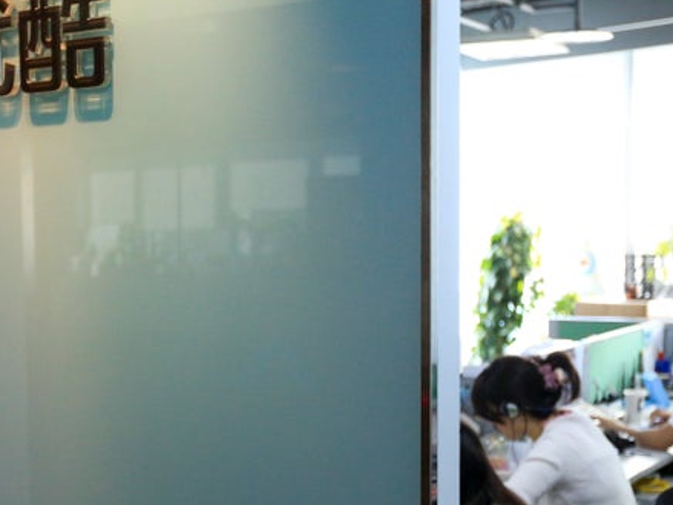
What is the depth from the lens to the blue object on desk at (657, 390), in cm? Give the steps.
Opposite edges: (646, 371), (665, 409)
True span parallel to the image plane: about 20.3 cm
Span in pixels = sqrt((665 - 646)^2 + (409 - 371)^2) = 42 px
Focal length: about 1080 px
Depth = focal length * true span / span in pixels = 1080 * 20.3 / 42 = 522.0 cm
